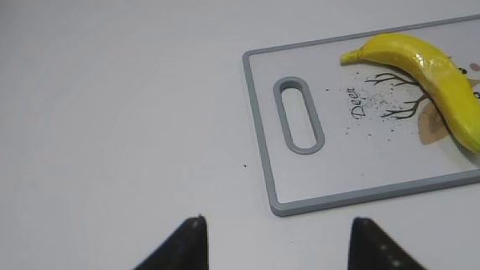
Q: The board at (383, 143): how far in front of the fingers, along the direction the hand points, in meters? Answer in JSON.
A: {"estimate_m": 0.284}
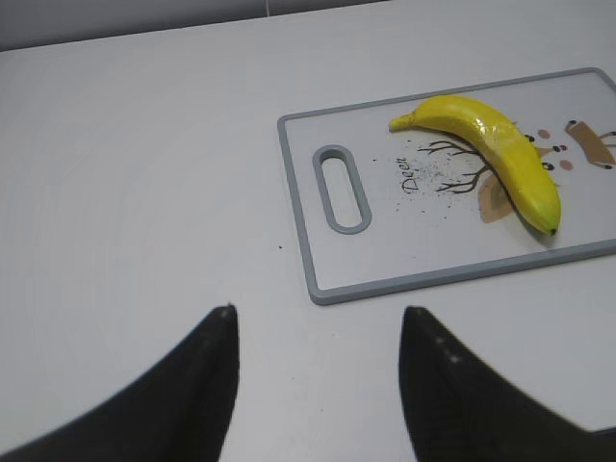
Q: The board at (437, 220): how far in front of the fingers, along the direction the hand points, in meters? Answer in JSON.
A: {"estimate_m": 0.285}
